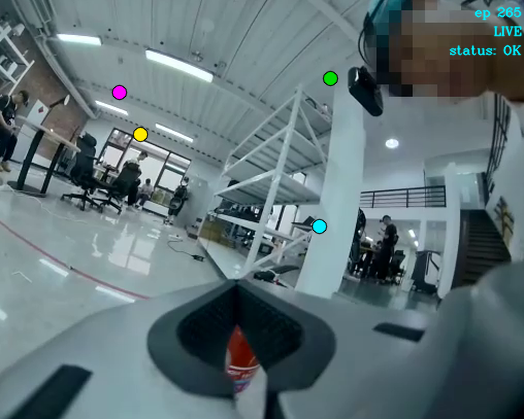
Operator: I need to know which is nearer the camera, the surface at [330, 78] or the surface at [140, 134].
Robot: the surface at [330, 78]
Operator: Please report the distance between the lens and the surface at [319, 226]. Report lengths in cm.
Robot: It's 114 cm away.
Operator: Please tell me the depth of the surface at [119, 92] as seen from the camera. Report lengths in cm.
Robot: Around 243 cm.
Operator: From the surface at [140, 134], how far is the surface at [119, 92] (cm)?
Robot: That's roughly 155 cm.
